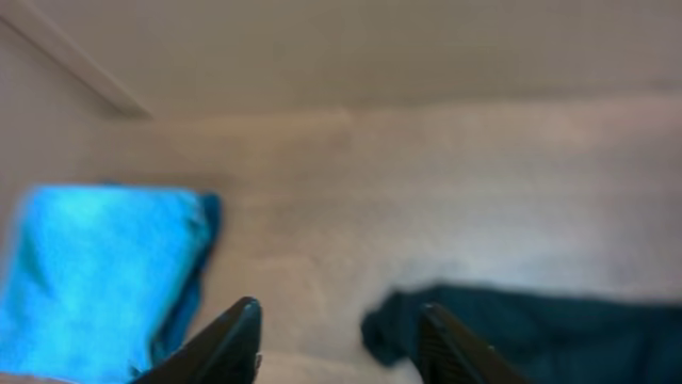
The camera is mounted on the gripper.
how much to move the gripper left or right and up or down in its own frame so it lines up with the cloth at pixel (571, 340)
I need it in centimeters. Right by 24.2 cm, down by 22.7 cm.
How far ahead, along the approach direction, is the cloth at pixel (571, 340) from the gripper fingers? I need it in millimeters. 186 mm.
